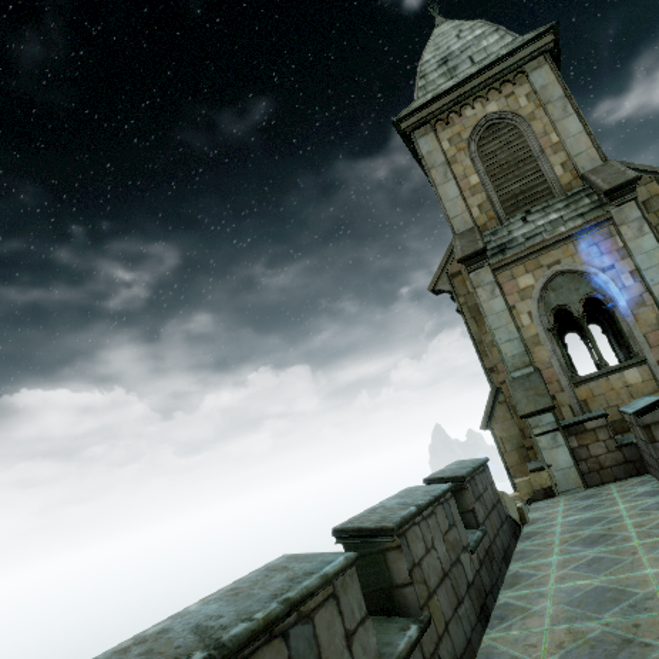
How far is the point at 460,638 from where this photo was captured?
15.3 ft

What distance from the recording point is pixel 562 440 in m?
11.6

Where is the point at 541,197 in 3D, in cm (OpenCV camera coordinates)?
(673, -419, 1396)

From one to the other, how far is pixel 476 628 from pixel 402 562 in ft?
5.75

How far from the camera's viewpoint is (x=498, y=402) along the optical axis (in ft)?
45.0

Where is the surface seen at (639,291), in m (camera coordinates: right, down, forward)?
(8.27, -1.03, 11.63)

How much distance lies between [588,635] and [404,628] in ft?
6.71

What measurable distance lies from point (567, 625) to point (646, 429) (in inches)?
204

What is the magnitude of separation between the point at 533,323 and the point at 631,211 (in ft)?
13.0

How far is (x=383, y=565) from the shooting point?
4.36 m

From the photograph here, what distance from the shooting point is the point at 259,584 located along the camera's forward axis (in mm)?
3100

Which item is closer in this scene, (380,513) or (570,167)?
(380,513)

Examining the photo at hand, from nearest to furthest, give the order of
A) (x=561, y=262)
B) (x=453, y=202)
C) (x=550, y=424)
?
1. (x=550, y=424)
2. (x=561, y=262)
3. (x=453, y=202)

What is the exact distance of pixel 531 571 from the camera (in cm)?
678

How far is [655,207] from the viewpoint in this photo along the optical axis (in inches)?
485

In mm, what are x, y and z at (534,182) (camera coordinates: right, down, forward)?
(6550, -4676, 14079)

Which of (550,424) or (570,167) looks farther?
(570,167)

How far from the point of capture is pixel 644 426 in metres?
8.40

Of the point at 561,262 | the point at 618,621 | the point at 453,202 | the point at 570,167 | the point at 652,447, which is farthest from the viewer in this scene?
the point at 453,202

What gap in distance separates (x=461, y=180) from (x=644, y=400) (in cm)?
905

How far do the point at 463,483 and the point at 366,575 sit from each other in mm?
3183

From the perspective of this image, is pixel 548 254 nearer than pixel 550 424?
No

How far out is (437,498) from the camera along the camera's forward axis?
18.4ft
